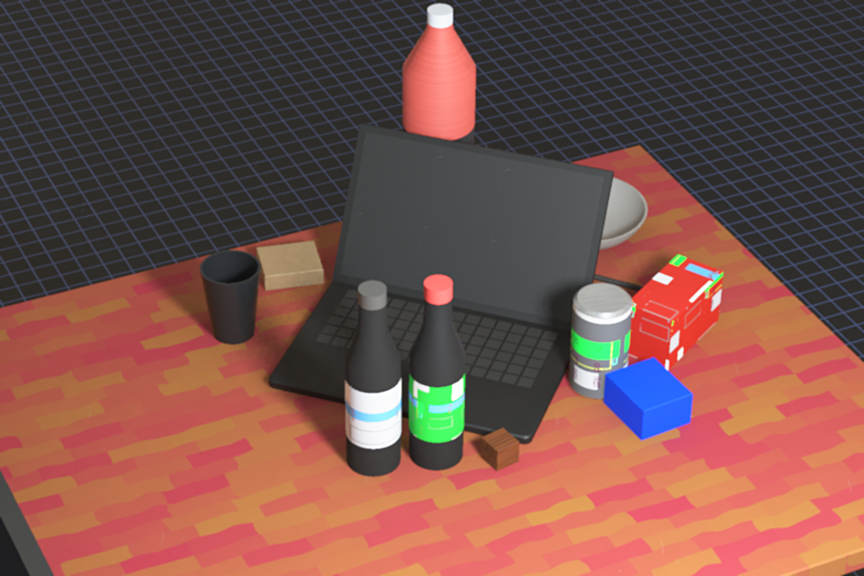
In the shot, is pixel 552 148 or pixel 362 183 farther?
pixel 552 148

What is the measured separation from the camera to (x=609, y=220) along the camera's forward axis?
2973 mm

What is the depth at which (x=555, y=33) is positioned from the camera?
490.9 cm

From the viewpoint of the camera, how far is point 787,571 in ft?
8.03

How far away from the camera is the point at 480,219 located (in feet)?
9.16

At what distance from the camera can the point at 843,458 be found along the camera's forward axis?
2.60m

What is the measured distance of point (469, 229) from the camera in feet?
9.18

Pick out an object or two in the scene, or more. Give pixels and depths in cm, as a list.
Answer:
- can (598, 337): 262.4 cm
- box (674, 310): 269.9 cm

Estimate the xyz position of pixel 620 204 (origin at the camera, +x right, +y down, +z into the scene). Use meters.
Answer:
(0.239, -0.106, 2.978)

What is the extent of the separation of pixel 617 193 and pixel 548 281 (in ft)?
0.85

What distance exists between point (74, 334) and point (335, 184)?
5.547ft

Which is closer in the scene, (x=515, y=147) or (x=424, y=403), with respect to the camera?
(x=424, y=403)

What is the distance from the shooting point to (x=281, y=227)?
14.140 ft

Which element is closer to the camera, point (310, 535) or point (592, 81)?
point (310, 535)

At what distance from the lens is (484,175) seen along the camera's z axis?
2.79 meters

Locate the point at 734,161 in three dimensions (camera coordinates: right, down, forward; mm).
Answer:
(582, -243, 4508)

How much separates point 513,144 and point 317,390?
6.376 feet

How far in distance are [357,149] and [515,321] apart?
0.28 meters
